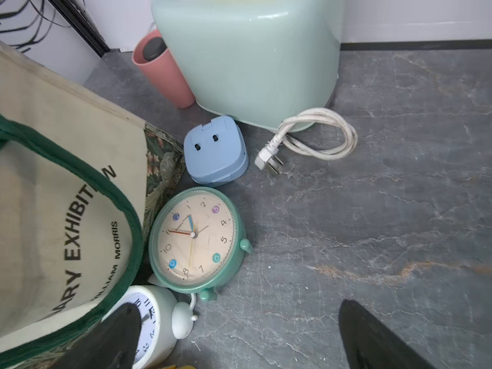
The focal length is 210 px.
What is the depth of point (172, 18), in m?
0.244
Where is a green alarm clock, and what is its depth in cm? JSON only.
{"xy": [197, 245], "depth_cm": 25.8}
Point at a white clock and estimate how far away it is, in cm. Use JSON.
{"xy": [167, 317], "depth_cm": 24.7}
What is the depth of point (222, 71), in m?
0.265
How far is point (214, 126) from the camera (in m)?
0.323
